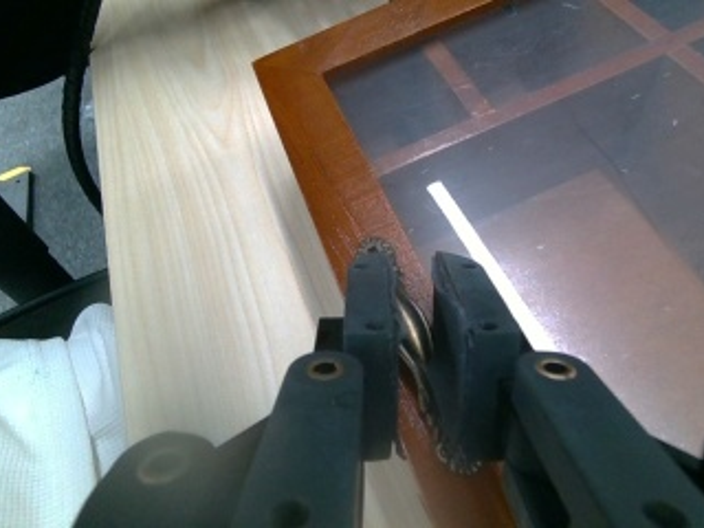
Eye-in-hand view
### From this vantage point, how far off is the white sleeve at pixel x=3, y=430? In cm, please. Tell me briefly.
Somewhere near 25.2 cm.

### Range to the spot at x=353, y=388? In cm, please. Tell me briefly.
The spot at x=353, y=388 sits about 6.6 cm away.

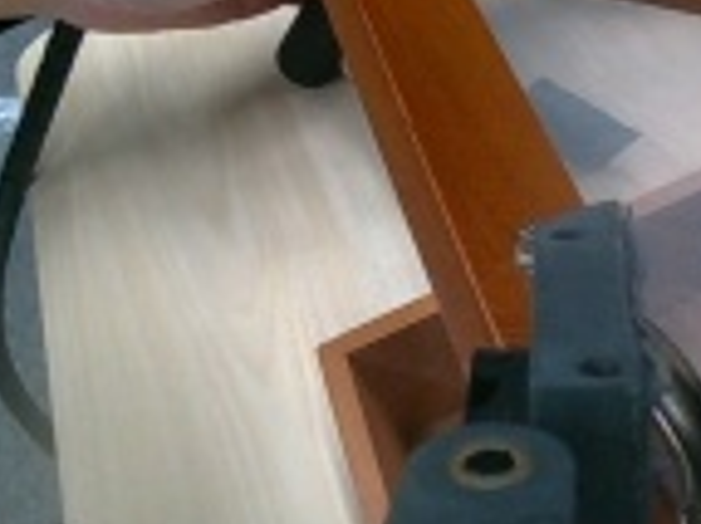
### From this vantage point, how far off is the spot at x=281, y=492? In cm, please. Tell me briefly.
Somewhere near 33.5 cm.

### Range to the spot at x=227, y=482? In cm, please. Tell me briefly.
The spot at x=227, y=482 sits about 34.3 cm away.

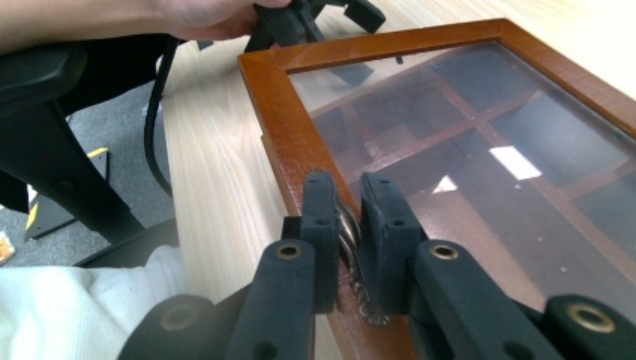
### From this vantage point, how far off is the spot at x=80, y=122? In cm, please. Tell me briefly.
Somewhere near 162.8 cm.

### Range to the spot at x=401, y=264? In cm, please. Tell me briefly.
The spot at x=401, y=264 sits about 7.9 cm away.

